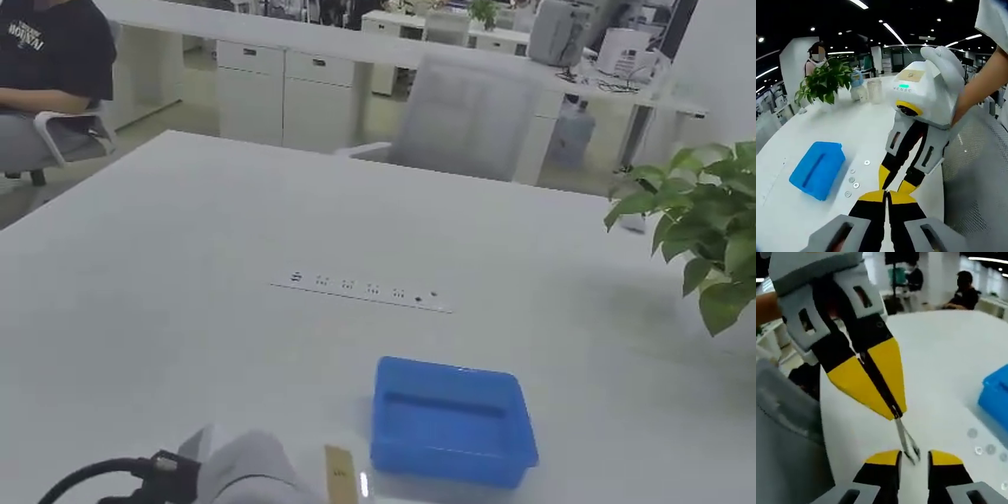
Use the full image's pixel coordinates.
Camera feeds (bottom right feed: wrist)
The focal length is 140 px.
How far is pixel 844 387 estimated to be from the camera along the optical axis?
0.077 meters

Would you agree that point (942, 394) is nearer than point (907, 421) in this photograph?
No

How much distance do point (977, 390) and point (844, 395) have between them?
0.280 m

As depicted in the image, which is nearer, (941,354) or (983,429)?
(983,429)

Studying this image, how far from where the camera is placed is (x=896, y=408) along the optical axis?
0.087 metres

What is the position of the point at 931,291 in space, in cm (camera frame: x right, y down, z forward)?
(123.0, -244.6, 311.5)

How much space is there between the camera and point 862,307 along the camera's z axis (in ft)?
0.288

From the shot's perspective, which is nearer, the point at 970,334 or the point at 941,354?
the point at 941,354

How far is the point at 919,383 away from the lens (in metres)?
0.277

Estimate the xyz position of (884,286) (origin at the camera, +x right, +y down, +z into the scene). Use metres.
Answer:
(-0.072, -2.572, 3.311)

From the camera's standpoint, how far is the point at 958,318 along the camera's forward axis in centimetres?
63.2

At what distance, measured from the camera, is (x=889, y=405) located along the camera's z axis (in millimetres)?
86

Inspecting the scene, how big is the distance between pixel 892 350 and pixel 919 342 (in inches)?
14.29

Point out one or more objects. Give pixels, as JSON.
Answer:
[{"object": "thin metal tweezers", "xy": [904, 443]}]

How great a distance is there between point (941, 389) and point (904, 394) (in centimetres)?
20.0

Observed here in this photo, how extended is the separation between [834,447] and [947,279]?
13.101 feet

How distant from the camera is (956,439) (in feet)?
0.563

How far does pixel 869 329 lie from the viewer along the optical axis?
87 millimetres
